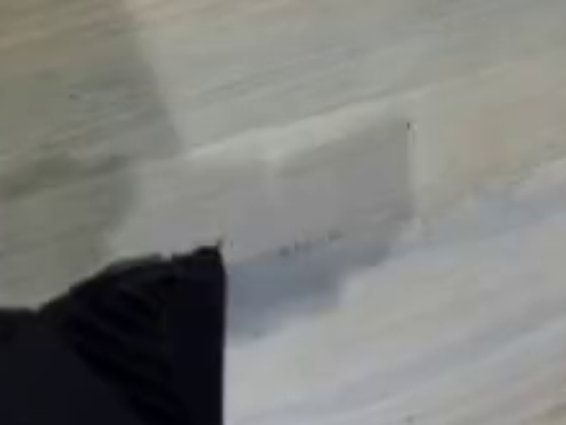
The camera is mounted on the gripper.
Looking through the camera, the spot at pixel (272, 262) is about 35.0 cm away.
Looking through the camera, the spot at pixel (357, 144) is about 35.3 cm away.
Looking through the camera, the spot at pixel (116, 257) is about 32.4 cm away.
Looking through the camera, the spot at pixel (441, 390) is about 39.4 cm away.
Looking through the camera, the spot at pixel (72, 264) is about 31.9 cm away.
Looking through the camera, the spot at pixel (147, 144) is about 32.0 cm away.
